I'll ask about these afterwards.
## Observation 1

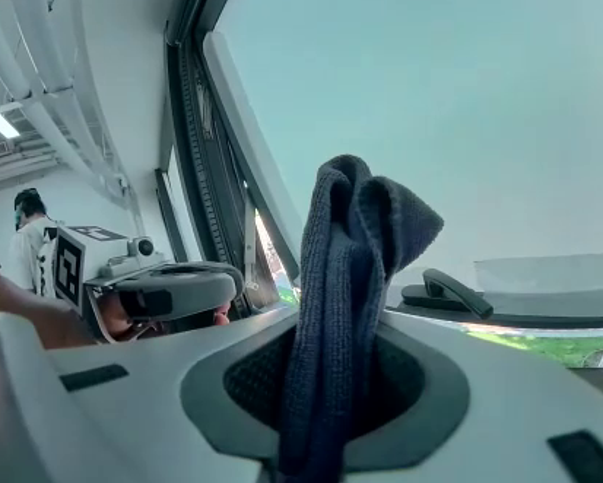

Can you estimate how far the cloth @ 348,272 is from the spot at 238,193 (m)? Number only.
0.541
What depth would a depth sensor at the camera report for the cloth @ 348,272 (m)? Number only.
0.083
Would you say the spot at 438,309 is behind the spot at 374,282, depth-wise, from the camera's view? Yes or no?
Yes.
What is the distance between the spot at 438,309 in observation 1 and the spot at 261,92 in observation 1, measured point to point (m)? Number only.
0.538
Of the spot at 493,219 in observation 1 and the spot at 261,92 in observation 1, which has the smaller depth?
spot at 493,219 in observation 1
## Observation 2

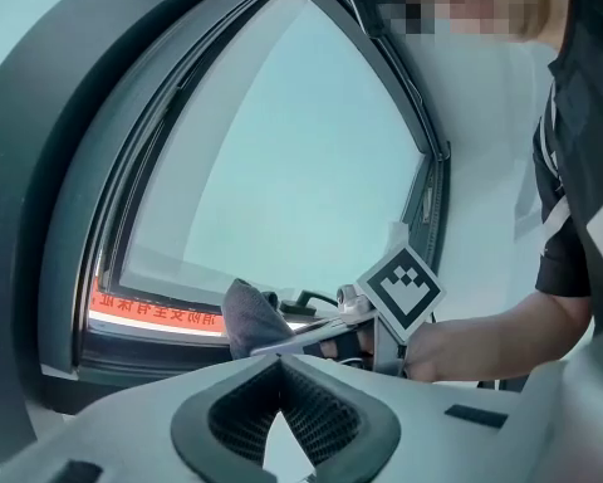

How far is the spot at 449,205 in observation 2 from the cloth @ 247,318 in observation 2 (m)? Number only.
0.865
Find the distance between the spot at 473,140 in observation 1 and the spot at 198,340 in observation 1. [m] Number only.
0.299
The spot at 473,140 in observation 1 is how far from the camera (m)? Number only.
0.189
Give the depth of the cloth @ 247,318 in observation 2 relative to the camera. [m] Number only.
0.182
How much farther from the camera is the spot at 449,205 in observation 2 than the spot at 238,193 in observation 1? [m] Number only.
0.118
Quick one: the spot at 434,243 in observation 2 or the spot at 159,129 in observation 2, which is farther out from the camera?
spot at 434,243 in observation 2
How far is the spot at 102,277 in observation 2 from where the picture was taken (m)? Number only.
0.175
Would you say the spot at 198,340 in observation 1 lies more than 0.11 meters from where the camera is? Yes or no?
No.
